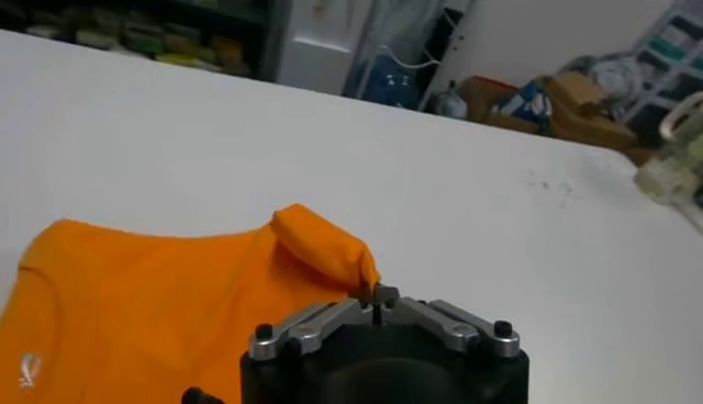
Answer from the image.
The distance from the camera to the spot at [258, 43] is 167 cm.
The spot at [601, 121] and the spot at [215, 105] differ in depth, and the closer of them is the spot at [215, 105].
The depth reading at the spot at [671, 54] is 200 cm.
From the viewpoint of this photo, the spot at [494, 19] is 185 cm away.
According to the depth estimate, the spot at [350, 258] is 28 cm from the camera.
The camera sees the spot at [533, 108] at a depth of 193 cm.
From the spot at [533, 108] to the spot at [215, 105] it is 191 cm.
